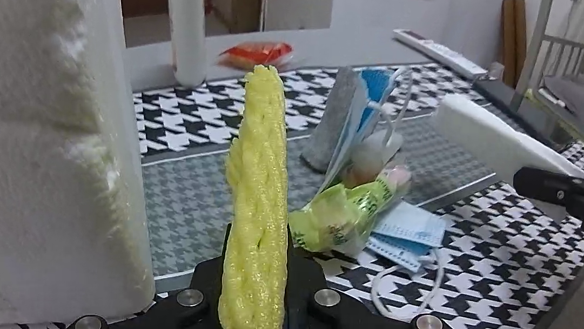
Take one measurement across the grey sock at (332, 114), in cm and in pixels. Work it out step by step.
Actual size ≈ 8.0 cm
Edges: (311, 167), (352, 69)
Apparent size = √((352 - 311)² + (167 - 69)²) = 106 px
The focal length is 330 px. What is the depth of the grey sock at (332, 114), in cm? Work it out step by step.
Distance = focal length × actual size / apparent size = 330 × 8.0 / 106 = 24.9 cm
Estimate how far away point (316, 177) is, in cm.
24.7
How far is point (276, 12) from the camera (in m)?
1.909
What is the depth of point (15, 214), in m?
0.092
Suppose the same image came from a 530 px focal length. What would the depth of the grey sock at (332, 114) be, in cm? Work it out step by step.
Distance = focal length × actual size / apparent size = 530 × 8.0 / 106 = 40.0 cm
